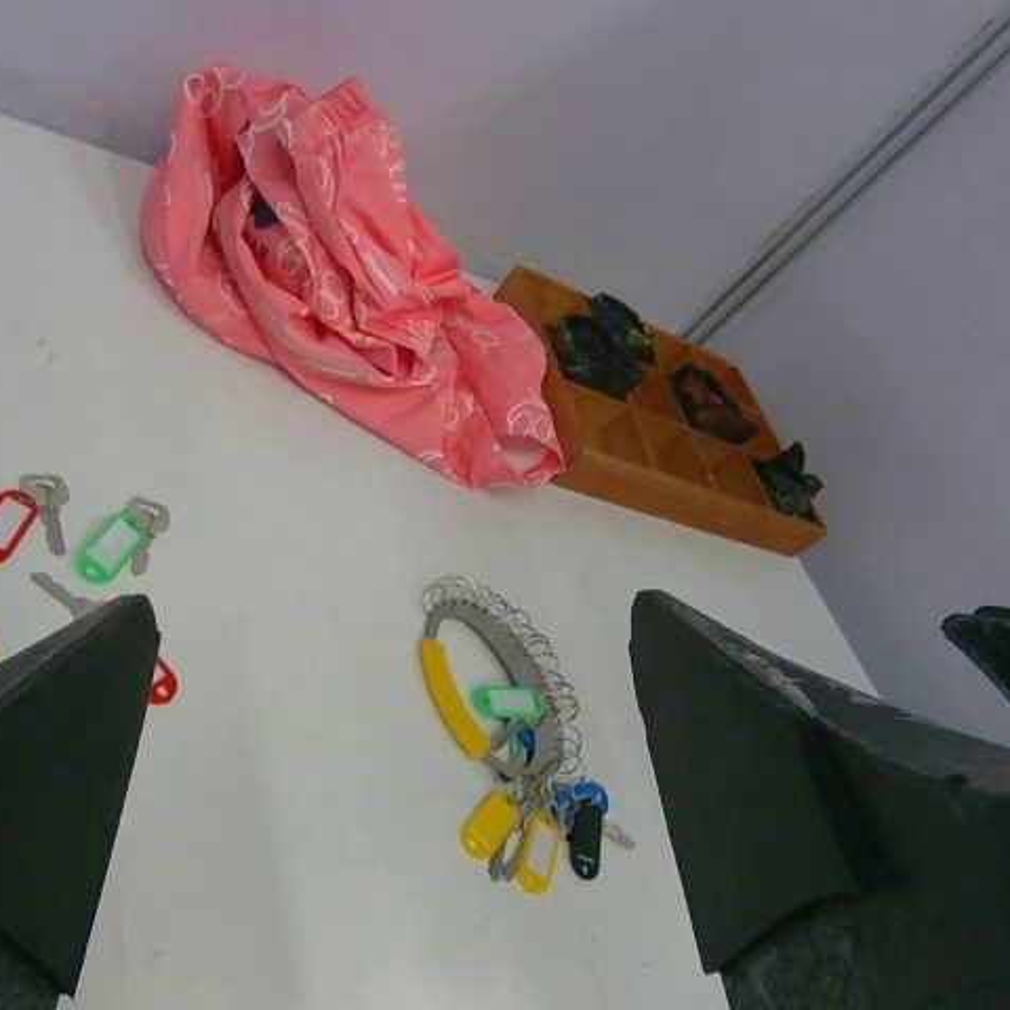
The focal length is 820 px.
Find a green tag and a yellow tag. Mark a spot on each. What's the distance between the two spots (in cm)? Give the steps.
Green tag: pixel (116, 541), depth ≈ 44.7 cm
Yellow tag: pixel (541, 836), depth ≈ 48.3 cm
Gap in the image plane ≈ 29.6 cm
Depth gap = 48.3 - 44.7 = 3.6 cm
Total distance = sqrt(gap in the image plane^2 + depth gap^2) = sqrt(29.6^2 + 3.6^2) = 29.8 cm
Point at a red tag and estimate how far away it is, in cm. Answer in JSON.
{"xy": [13, 510], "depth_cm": 42.9}
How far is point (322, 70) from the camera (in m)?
0.670
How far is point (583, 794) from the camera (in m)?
0.515
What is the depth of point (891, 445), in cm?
86.1
